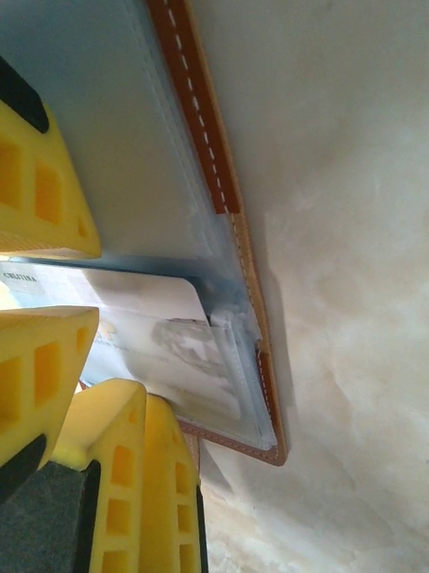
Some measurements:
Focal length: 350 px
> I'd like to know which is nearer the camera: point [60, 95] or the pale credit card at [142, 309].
Point [60, 95].
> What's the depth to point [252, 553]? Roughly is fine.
212 millimeters.
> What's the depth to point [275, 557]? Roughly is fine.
197 millimeters.
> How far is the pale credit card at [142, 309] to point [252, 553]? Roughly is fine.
203 millimeters.
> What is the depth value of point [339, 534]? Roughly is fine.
144 millimeters.
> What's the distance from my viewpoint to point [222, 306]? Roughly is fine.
83 millimeters.
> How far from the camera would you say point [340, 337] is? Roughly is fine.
84 millimeters.
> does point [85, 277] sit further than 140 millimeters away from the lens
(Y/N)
N.
